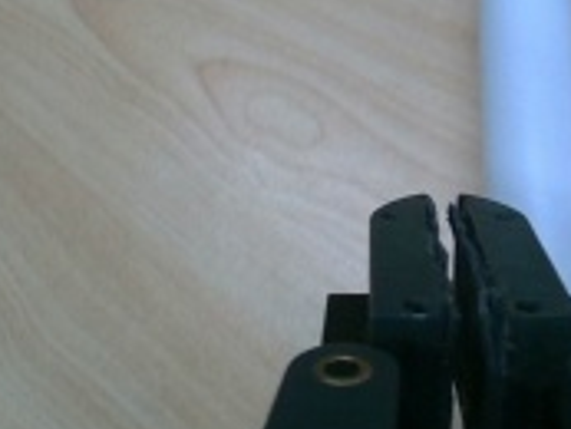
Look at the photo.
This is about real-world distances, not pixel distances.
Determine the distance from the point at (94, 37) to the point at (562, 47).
5.3 inches
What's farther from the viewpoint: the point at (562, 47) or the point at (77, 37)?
the point at (77, 37)
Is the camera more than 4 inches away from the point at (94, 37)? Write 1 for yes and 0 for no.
1
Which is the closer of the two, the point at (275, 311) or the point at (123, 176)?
the point at (275, 311)
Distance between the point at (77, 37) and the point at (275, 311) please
4.3 inches
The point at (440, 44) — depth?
7.0 inches
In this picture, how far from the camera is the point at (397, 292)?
3.2 inches
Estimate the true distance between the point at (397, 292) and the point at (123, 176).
4.9 inches
